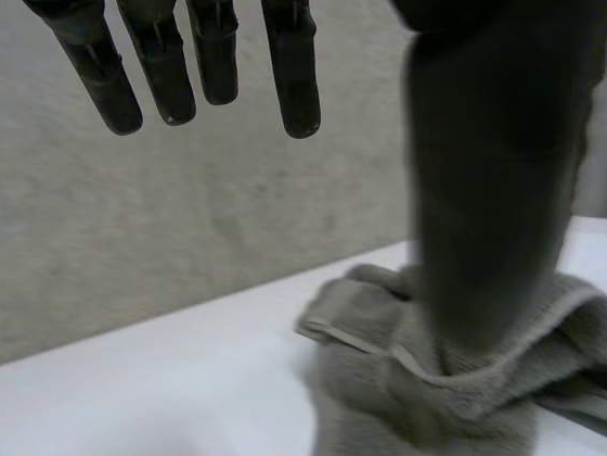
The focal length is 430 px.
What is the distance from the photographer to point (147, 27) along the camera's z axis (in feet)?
0.405

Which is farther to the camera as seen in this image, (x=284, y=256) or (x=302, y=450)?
(x=284, y=256)

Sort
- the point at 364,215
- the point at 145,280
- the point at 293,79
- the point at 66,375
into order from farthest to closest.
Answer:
the point at 364,215 > the point at 145,280 > the point at 66,375 > the point at 293,79

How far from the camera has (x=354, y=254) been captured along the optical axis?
0.770m

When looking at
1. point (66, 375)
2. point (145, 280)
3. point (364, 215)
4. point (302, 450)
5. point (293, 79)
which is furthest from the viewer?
point (364, 215)

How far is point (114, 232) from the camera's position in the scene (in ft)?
1.865

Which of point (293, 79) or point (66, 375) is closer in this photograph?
point (293, 79)

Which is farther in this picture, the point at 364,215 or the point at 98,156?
the point at 364,215

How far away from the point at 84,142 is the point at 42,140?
0.046m

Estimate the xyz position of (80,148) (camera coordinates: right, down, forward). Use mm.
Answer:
(-286, -102, 535)

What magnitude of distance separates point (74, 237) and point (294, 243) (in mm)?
328

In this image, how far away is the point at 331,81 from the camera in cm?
70.5

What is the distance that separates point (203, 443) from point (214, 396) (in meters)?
0.057

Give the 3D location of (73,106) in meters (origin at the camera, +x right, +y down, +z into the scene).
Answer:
(-0.291, -0.153, 0.525)

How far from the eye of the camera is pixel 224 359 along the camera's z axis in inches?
18.36

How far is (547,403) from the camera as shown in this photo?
1.009ft

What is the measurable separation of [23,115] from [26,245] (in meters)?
0.159

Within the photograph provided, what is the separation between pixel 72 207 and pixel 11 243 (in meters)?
0.081

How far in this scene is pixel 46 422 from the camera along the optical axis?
0.389 m

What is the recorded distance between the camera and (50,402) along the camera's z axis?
416 millimetres

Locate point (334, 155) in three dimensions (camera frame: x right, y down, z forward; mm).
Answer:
(52, -123, 727)

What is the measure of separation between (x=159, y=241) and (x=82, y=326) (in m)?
0.150

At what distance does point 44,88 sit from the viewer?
50.7cm
